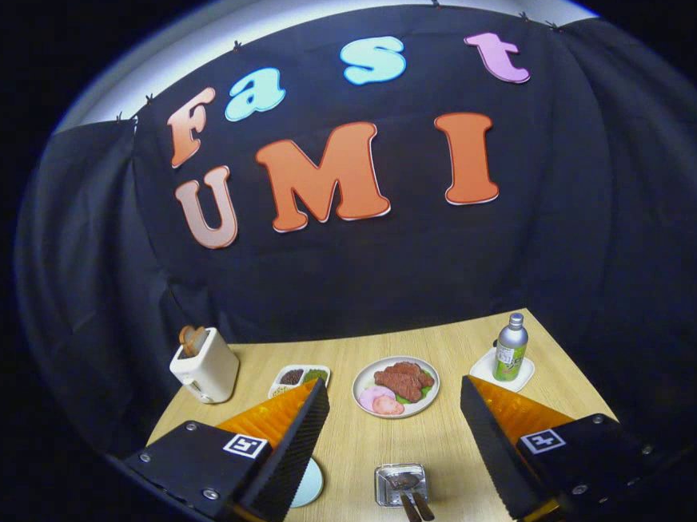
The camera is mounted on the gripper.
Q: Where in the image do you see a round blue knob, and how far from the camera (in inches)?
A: This photo doesn't show any round blue knob.
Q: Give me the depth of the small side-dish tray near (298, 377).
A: Approximately 24 inches
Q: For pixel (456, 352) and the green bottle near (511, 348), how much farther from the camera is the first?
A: Approximately 8 inches
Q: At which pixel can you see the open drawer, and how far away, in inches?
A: No open drawer in view, so I can't say.
